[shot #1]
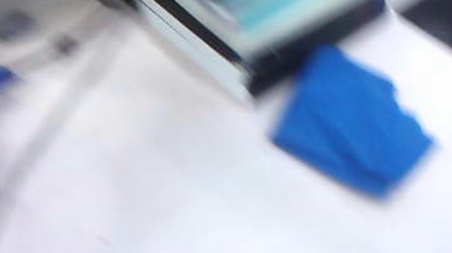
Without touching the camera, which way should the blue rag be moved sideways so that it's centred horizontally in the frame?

left

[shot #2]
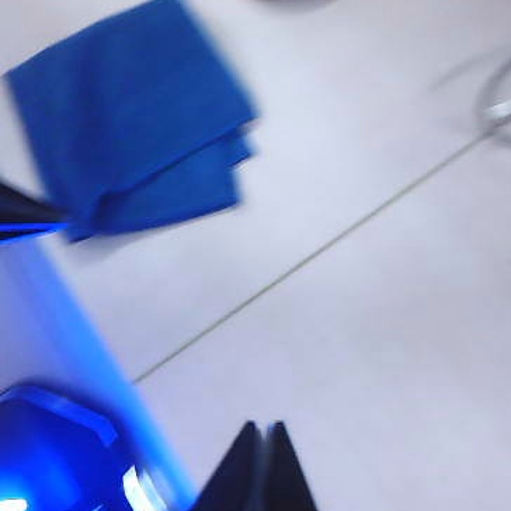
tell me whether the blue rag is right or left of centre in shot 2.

left

